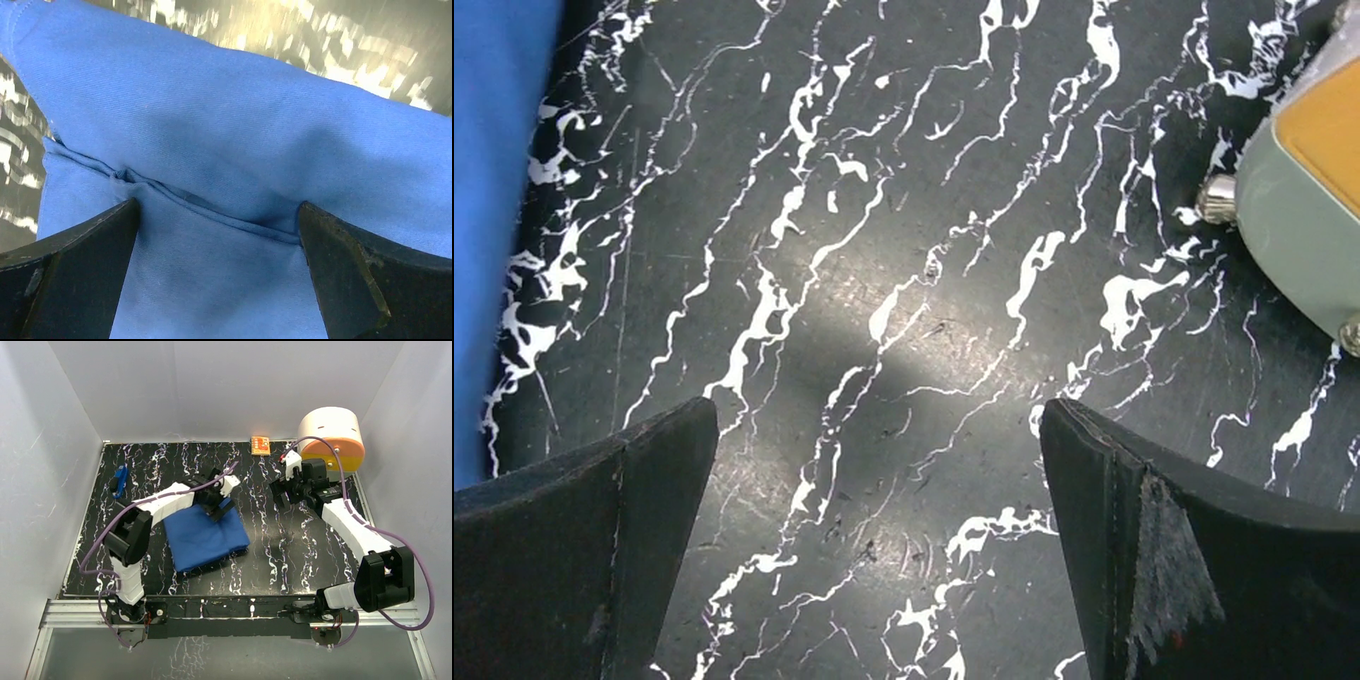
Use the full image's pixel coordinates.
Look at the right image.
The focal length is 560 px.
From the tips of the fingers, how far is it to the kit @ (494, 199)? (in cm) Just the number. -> 19.7
